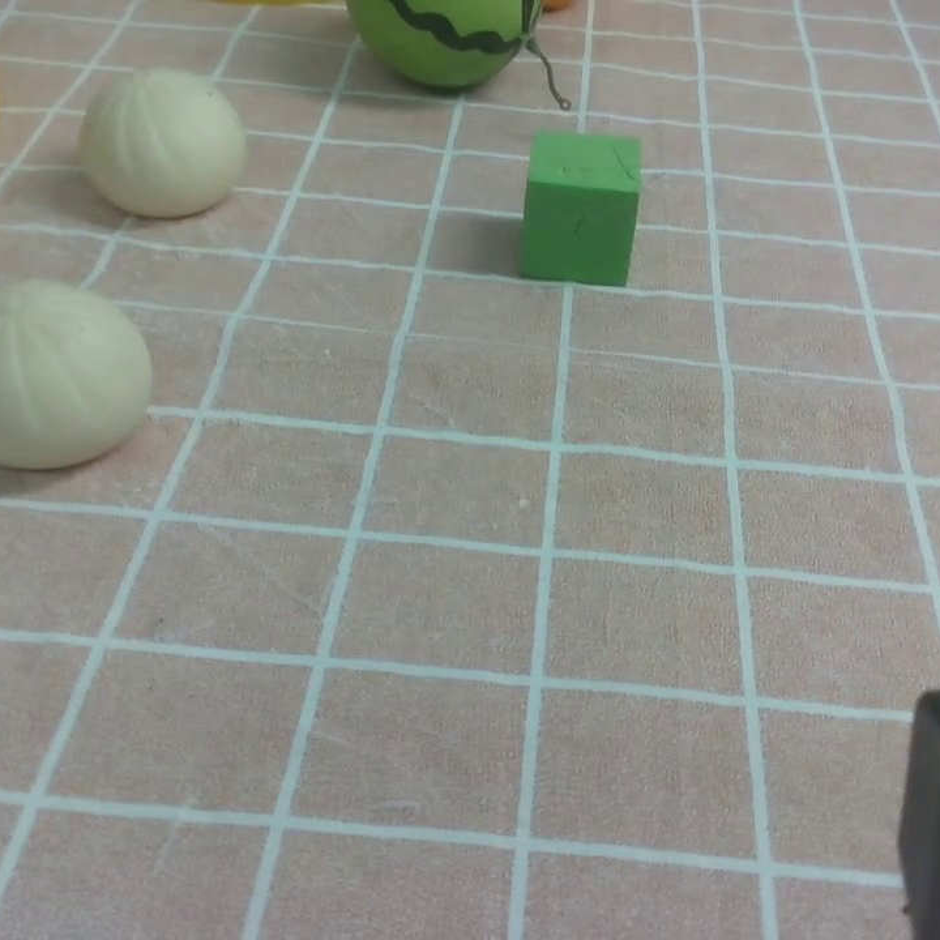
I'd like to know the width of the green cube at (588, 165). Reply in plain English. A grasp on the green cube at (588, 165) requires a jaw opening of about 1.4 inches.
